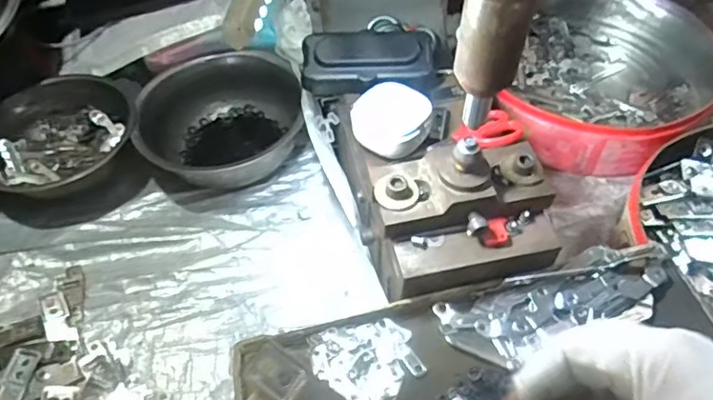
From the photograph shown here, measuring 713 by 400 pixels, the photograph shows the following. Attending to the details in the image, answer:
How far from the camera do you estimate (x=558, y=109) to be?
60.5 centimetres

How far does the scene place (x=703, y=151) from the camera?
1.694 ft

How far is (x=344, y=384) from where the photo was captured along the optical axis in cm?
35.7

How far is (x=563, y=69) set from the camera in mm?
639

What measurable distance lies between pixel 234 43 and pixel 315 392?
439 millimetres

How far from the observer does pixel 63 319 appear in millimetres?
458

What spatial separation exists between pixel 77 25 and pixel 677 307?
1.991 ft

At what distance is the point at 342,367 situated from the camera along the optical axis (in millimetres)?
363

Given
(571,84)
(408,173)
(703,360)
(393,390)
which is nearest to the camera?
(703,360)

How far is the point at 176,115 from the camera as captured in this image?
23.42 inches

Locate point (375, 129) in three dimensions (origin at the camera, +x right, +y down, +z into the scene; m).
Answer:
(0.014, -0.052, 0.424)

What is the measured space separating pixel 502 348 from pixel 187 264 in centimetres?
27.2

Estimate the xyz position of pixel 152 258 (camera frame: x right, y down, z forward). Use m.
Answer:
(-0.176, 0.051, 0.497)

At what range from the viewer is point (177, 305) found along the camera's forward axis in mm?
474

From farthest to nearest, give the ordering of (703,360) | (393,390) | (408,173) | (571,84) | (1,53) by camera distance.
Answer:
1. (571,84)
2. (1,53)
3. (408,173)
4. (393,390)
5. (703,360)

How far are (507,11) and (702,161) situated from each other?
0.341 metres

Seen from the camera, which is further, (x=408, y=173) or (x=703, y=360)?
(x=408, y=173)

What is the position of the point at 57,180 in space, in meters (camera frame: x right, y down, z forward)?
(-0.276, -0.018, 0.531)

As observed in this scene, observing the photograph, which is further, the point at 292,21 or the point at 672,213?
the point at 292,21

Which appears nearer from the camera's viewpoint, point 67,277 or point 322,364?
point 322,364

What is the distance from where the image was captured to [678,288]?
0.386 meters

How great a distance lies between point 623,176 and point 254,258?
1.152 ft

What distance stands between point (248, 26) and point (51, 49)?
8.25 inches
